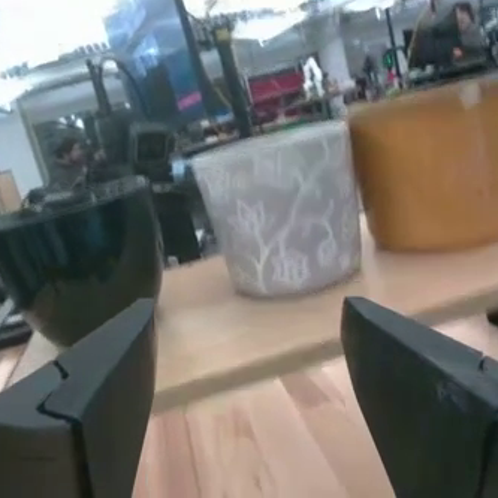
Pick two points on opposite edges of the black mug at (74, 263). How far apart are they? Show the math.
Real span ≈ 9.7 cm
Opposite edges: (8, 290), (158, 230)
Span in pixels = √((158 - 8)² + (290 - 230)²) = 162 px
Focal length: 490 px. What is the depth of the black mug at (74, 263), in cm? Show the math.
Depth = focal length · real span / span in pixels = 490 · 9.7 / 162 = 29.3 cm
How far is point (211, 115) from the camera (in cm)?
98.1
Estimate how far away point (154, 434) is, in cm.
43.7
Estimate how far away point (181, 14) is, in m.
0.94
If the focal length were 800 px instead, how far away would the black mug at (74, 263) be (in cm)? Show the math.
Depth = focal length · real span / span in pixels = 800 · 9.7 / 162 = 47.9 cm
